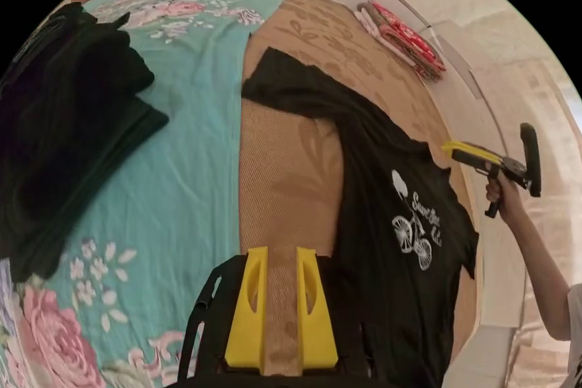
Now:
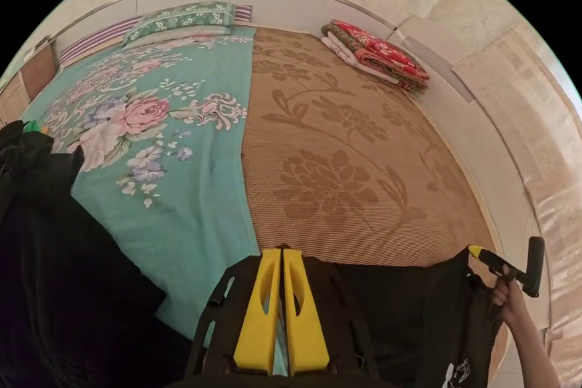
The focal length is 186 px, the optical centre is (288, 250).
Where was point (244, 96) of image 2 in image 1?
[266, 14]
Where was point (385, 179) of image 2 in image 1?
[371, 96]
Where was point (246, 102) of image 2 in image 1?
[266, 18]
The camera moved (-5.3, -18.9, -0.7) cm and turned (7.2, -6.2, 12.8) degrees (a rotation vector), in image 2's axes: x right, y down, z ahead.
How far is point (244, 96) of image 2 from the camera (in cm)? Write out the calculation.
Match in image 1: (266, 14)
Lens distortion: too large to triangulate
Depth by eye ≈ 29.2 cm
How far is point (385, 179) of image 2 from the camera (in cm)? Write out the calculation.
Match in image 1: (371, 96)
Lens distortion: too large to triangulate
Depth by eye ≈ 32.9 cm
